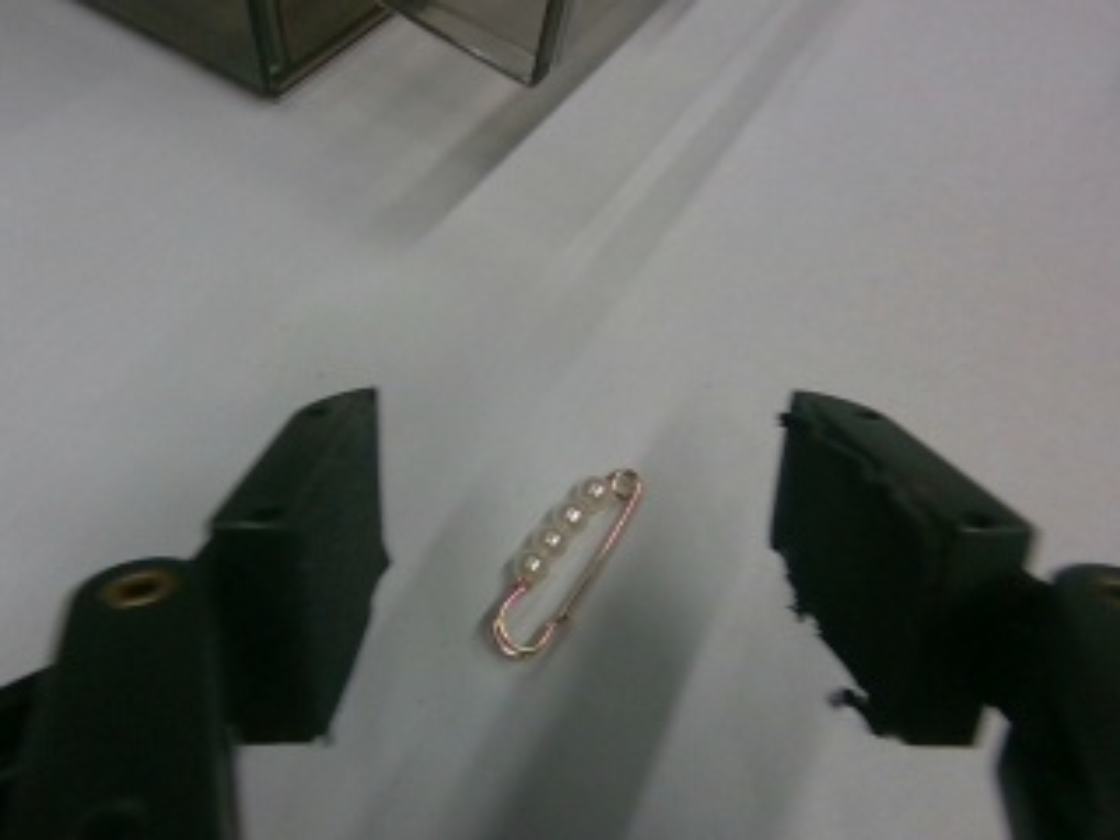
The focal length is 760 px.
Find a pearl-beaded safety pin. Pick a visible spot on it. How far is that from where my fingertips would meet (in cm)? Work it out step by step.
Where the fingertips would meet: at (575, 470), depth ≈ 11.4 cm
Pearl-beaded safety pin: at (617, 488), depth ≈ 13.4 cm
Forward = object depth - fingertip depth = 13.4 - 11.4 = 2.0 cm
Right of the fingertips ≈ 0.9 cm
Down from the fingertips ≈ 0.4 cm
Distance = √(forward² + right² + down²) = √(2.0² + 0.9² + 0.4²) = 2.2 cm
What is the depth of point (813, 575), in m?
0.09
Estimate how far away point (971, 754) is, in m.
0.12
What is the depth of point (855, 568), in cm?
8.1
